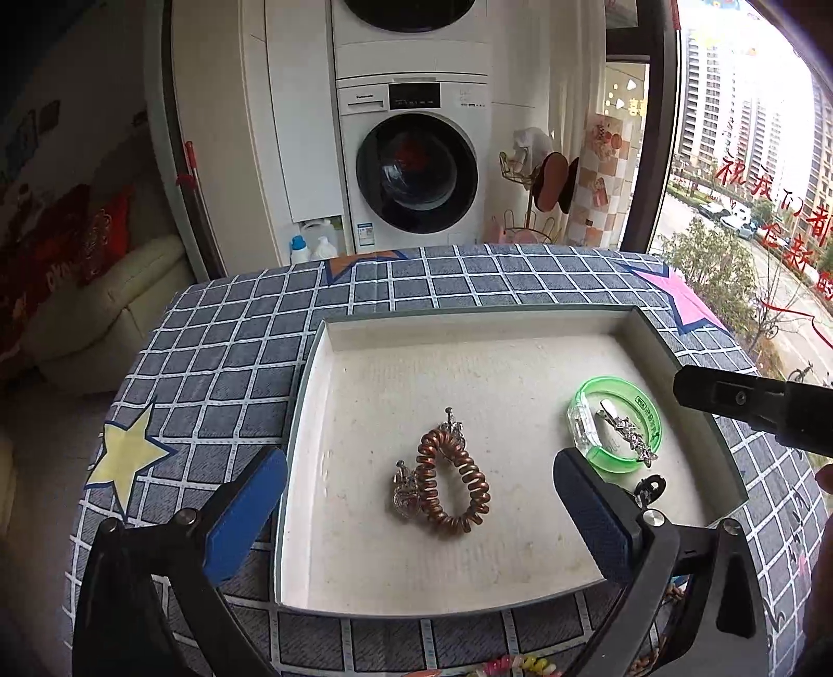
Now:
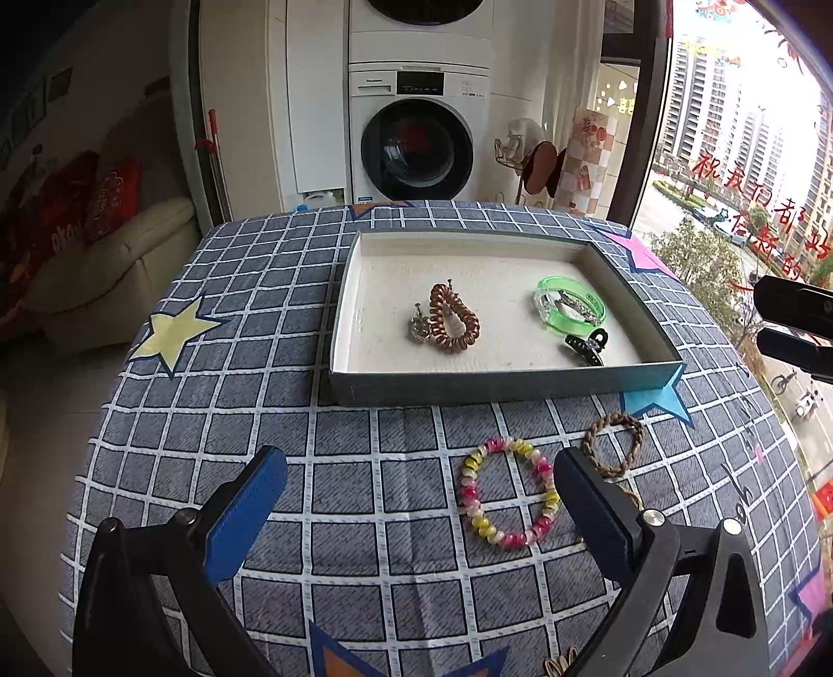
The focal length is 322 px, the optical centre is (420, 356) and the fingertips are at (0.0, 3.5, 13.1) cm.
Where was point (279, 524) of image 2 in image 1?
out of view
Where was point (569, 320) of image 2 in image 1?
[615, 458]
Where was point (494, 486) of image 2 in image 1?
out of view
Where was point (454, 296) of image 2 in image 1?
[455, 440]
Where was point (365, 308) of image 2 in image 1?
[332, 451]
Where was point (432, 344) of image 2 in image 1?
[422, 523]
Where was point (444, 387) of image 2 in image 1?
[435, 617]
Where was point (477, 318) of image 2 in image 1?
[486, 485]
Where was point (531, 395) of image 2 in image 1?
[555, 596]
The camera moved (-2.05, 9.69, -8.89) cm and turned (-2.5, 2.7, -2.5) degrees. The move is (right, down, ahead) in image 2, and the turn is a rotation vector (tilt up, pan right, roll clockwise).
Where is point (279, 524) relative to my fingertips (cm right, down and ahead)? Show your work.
Match in image 1: out of view, so can't triangulate
Estimated depth ≈ 16.0 cm
Right of the camera ≈ -8.4 cm
Down from the camera ≈ 10.0 cm
From the fingertips = (right, down, depth) − fingertips = (-8.4, 10.0, 16.0) − (0.0, 3.5, 13.1) = (-8.4, 6.5, 2.9) cm
Between the fingers? no
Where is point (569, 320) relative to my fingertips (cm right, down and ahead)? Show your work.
Match in image 1: (615, 458)
Lens distortion: too large to triangulate
Estimated depth ≈ 26.8 cm
Right of the camera ≈ 13.5 cm
Down from the camera ≈ -3.3 cm
From the fingertips = (right, down, depth) − fingertips = (13.5, -3.3, 26.8) − (0.0, 3.5, 13.1) = (13.5, -6.8, 13.7) cm
Between the fingers? no
